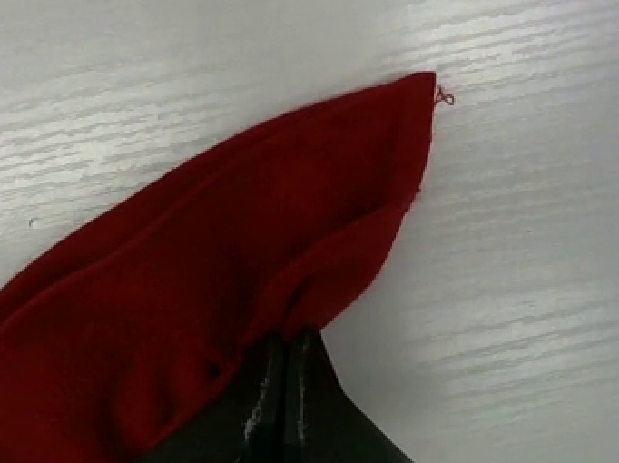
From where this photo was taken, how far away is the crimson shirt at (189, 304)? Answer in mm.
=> 145 millimeters
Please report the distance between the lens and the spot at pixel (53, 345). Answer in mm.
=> 148 millimeters
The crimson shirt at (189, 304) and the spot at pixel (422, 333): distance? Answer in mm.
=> 48 millimeters
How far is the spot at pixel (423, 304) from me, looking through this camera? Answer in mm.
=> 148 millimeters
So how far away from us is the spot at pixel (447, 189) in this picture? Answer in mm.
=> 143 millimeters
